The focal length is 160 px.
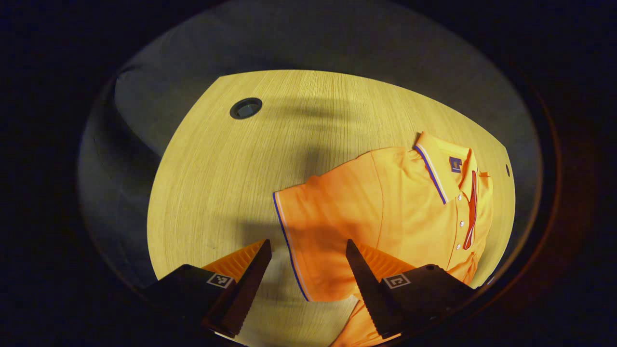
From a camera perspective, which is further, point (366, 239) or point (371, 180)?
point (371, 180)

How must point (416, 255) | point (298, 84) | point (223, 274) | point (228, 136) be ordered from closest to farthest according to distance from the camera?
point (223, 274) < point (416, 255) < point (228, 136) < point (298, 84)

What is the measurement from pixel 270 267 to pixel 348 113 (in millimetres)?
269

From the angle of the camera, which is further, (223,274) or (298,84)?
(298,84)

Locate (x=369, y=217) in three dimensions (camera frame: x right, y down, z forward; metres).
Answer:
(0.071, 0.054, 0.163)

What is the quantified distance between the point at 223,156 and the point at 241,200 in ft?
0.27

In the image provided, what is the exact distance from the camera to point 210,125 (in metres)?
0.22

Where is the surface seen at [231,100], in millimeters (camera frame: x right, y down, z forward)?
(-151, -169, 241)

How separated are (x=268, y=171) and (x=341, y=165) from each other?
91mm

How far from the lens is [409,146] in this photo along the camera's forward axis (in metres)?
0.20

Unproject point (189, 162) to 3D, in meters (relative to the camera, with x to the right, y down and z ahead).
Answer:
(-0.195, -0.027, 0.198)

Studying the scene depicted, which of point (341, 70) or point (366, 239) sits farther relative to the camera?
point (341, 70)

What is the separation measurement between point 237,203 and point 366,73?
0.36m

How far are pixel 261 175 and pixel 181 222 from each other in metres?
0.16

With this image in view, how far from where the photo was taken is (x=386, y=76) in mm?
233

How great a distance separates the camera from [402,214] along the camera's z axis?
0.16m

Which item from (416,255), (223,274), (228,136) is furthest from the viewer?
(228,136)

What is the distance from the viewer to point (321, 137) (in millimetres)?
204

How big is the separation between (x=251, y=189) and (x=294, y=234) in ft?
0.27

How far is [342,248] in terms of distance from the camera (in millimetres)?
151

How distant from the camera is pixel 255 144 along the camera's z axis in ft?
0.67

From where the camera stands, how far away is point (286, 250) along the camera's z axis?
0.15 metres

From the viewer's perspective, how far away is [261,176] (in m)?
0.19
